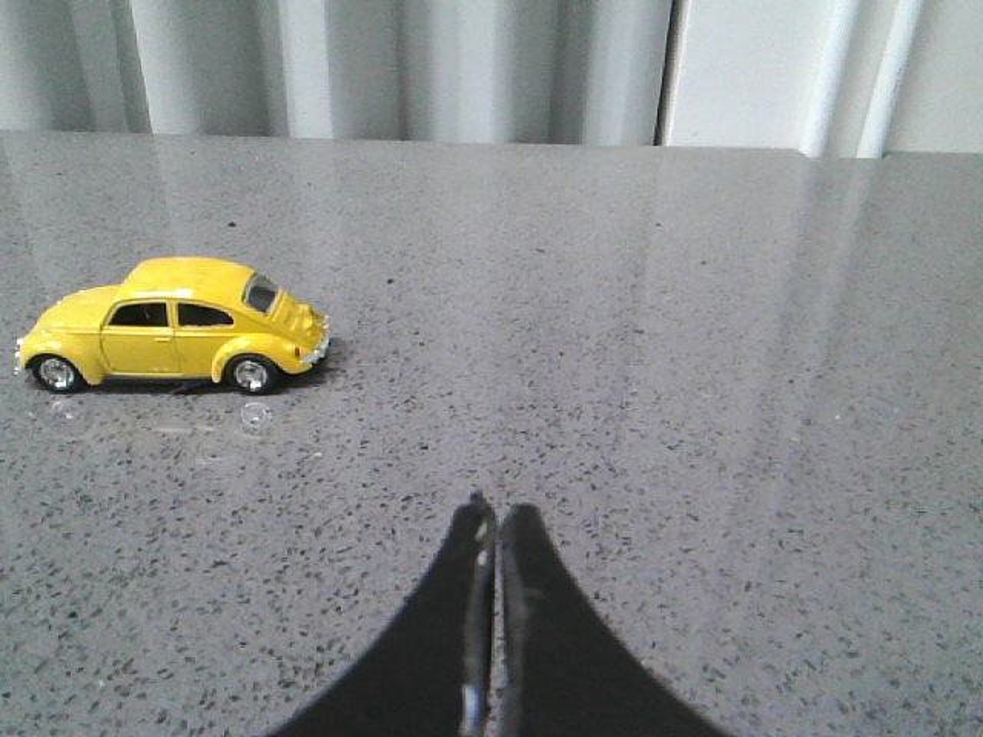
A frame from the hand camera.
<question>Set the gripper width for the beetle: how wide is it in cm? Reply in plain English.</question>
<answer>Close to 4.8 centimeters.</answer>
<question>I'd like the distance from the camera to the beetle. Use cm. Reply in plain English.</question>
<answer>Its depth is about 27.2 centimeters.</answer>
